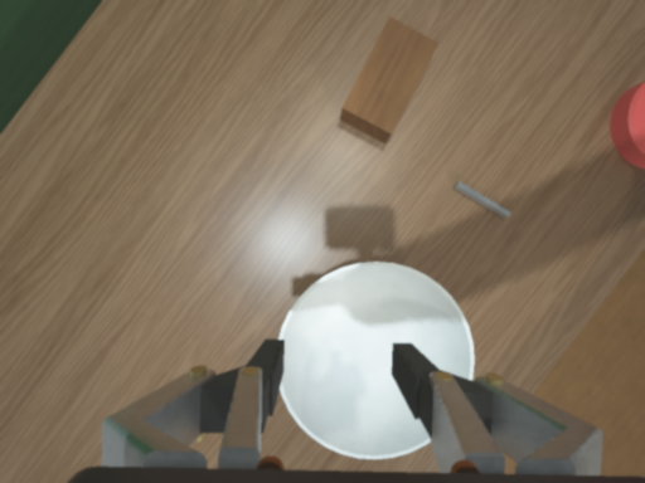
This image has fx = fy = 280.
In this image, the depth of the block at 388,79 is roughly 0.258 meters.
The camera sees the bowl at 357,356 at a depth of 0.285 meters.
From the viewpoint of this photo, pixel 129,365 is 0.285 meters away.
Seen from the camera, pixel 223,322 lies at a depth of 0.286 meters.
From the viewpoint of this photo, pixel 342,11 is 0.283 meters away.
